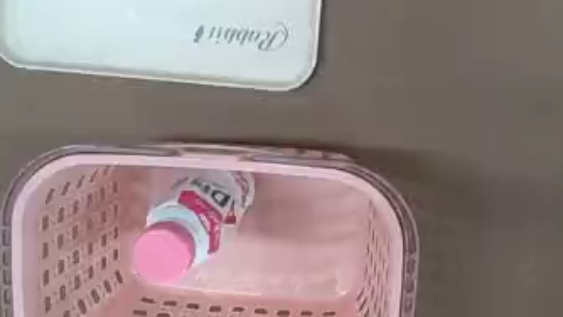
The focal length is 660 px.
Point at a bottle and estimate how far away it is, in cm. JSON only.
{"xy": [187, 225], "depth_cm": 45.3}
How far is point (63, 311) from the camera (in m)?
0.53
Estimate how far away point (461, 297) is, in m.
0.65
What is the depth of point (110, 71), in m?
0.62
